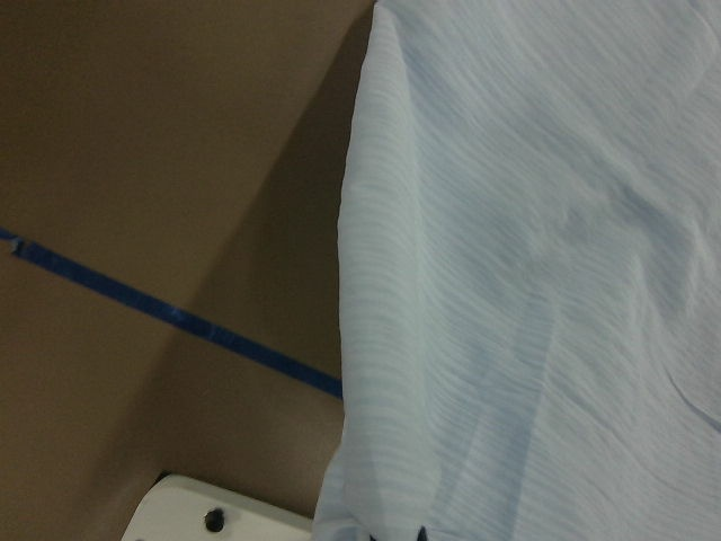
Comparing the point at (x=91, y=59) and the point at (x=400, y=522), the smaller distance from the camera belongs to the point at (x=400, y=522).
